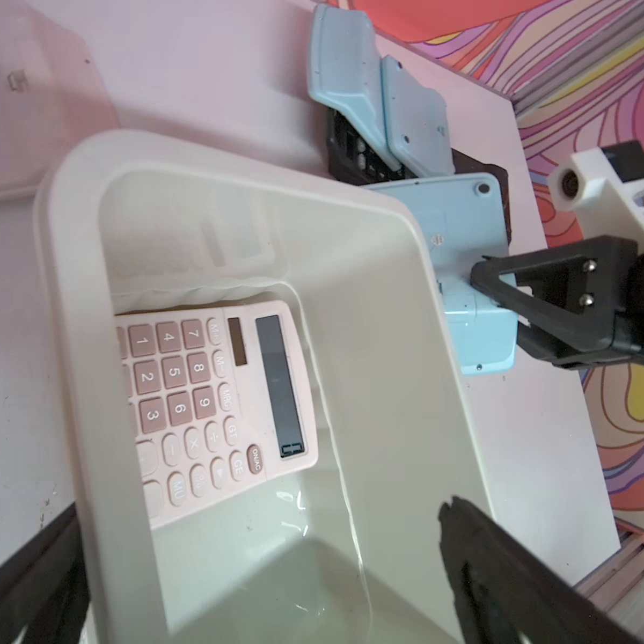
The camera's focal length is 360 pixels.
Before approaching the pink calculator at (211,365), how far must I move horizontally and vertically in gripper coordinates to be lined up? Shift 1.5 in left and 1.7 in down.
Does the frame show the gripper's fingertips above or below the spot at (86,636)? The gripper's fingertips appear above the spot at (86,636) in the frame.
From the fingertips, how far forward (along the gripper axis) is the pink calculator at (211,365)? Roughly 5.2 in.
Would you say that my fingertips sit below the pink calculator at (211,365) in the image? Yes.
